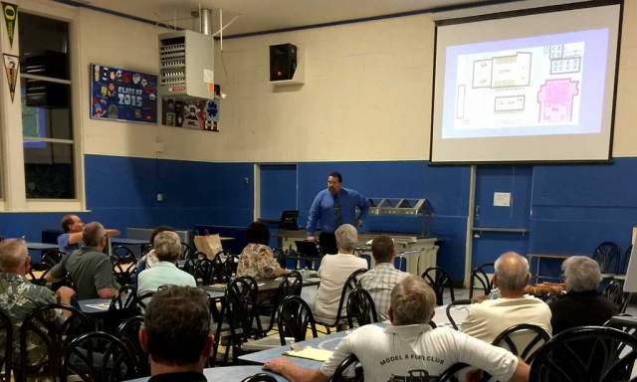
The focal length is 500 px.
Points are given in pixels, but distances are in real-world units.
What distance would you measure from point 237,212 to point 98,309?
633cm

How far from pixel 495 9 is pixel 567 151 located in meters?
2.22

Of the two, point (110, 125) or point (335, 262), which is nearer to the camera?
point (335, 262)

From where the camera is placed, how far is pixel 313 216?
22.0 ft

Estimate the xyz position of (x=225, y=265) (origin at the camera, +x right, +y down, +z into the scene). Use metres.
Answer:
(-0.96, 0.76, 5.12)

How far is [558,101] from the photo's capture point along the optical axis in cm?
659

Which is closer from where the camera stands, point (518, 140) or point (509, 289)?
point (509, 289)

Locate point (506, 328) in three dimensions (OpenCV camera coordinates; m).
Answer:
(0.85, 0.63, 2.26)

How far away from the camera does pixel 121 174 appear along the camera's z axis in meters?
8.12

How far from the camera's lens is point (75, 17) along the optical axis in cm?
752

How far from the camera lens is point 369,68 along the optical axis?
8023mm

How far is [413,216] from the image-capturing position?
7.69 m

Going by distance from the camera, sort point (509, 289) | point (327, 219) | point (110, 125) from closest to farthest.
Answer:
1. point (509, 289)
2. point (327, 219)
3. point (110, 125)

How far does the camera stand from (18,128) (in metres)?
6.98

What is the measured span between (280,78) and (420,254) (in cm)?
393

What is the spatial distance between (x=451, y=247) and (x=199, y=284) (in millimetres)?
4136

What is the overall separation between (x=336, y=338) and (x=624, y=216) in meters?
5.24

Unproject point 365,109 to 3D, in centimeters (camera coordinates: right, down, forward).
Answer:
(77, -132, 810)

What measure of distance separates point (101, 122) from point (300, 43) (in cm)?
355

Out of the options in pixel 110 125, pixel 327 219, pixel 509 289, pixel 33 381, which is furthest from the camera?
pixel 110 125

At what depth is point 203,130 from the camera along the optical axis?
372 inches

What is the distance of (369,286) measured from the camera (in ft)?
11.2

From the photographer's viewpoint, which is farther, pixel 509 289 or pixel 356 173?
pixel 356 173
